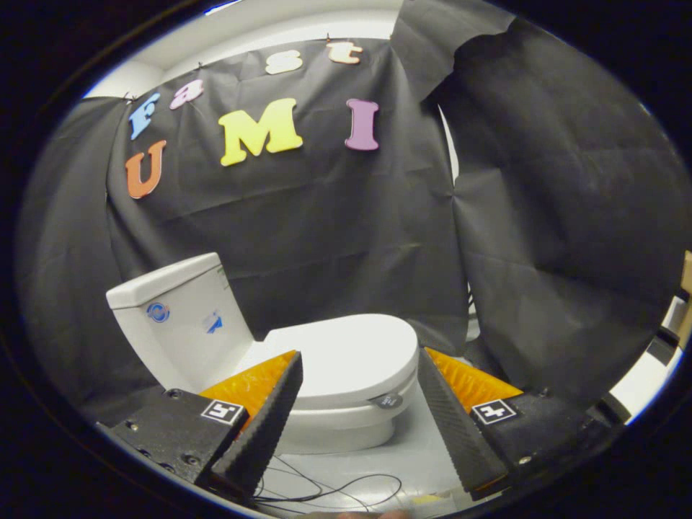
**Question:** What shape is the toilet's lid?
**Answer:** A rounded oval.

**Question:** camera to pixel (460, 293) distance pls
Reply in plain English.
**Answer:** 37.7 in or so.

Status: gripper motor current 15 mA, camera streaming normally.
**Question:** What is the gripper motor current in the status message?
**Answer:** The gripper motor current is 15 mA.

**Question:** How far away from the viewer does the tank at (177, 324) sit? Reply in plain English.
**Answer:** 13.5 in, roughly.

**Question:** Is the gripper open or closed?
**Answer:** It's open.

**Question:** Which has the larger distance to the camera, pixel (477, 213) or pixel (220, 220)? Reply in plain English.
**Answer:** Pixel (220, 220), it's more distant.

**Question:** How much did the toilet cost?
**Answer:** Can't tell from the photo.

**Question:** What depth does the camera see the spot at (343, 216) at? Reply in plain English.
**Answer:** It's 39.6 in away.

